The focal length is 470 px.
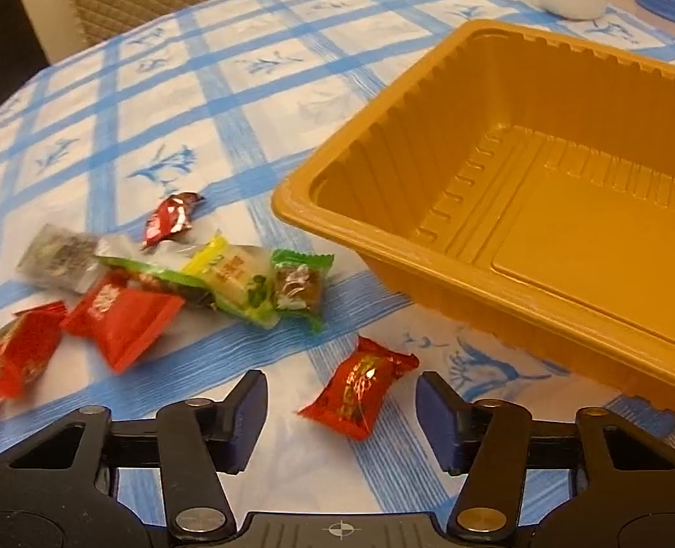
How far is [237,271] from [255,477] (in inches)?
3.69

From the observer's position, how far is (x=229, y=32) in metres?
0.50

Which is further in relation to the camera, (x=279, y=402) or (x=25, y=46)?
(x=25, y=46)

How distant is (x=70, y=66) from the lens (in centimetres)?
56.6

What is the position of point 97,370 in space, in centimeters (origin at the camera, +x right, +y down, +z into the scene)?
(-12.6, 5.1, 22.5)

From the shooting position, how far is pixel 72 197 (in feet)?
1.10

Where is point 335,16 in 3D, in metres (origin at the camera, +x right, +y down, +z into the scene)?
(-0.003, -0.287, 0.480)

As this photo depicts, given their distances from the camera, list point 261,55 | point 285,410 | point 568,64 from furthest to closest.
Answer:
point 261,55
point 568,64
point 285,410

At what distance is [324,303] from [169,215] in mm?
112

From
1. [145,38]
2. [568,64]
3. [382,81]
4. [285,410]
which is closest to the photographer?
[285,410]

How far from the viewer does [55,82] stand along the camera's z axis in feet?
1.75

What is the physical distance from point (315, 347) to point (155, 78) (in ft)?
1.25

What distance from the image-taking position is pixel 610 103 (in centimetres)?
24.7

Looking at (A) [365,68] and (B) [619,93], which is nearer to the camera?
(B) [619,93]

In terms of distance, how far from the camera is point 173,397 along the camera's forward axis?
0.21 meters

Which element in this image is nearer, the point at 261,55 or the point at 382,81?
the point at 382,81

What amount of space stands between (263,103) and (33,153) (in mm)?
253

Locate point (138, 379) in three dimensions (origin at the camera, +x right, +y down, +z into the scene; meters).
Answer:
(-0.098, 0.052, 0.219)

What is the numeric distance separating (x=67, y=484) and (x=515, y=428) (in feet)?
0.26

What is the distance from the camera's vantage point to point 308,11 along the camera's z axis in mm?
509

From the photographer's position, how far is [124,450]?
0.272ft

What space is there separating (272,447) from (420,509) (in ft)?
0.21

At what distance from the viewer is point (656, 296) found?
0.20m
